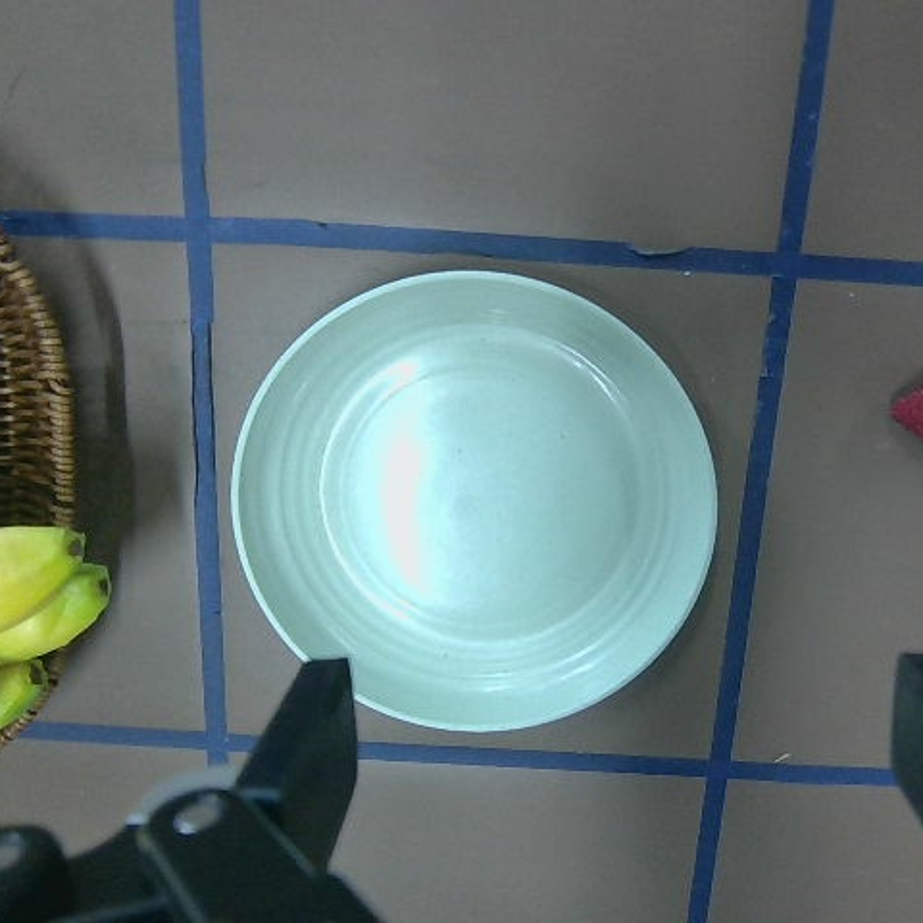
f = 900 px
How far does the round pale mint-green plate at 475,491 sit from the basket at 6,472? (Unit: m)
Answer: 0.200m
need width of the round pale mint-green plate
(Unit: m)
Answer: 0.197m
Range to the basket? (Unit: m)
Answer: 0.382m
